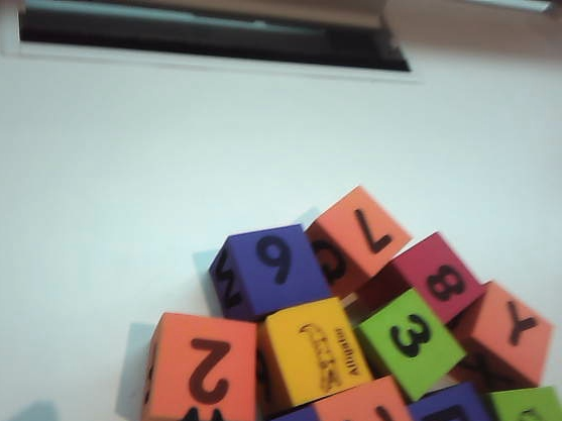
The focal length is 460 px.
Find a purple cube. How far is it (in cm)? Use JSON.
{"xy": [264, 272], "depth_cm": 26.4}
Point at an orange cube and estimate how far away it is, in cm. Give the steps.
Position in the image: (356, 237)
Opposite edges: (322, 214), (378, 271)
Span in pixels = sqrt((378 - 322)^2 + (271 - 214)^2) = 80 px
Physical span: about 5.0 cm
Distance from the camera = focal length * physical span / span in pixels = 460 * 5.0 / 80 = 28.8 cm
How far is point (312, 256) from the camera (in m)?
0.279
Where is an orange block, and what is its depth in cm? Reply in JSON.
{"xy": [365, 419], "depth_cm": 23.9}
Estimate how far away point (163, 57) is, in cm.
39.5
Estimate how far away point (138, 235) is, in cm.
30.7
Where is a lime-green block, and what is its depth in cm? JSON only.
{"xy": [406, 340], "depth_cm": 27.0}
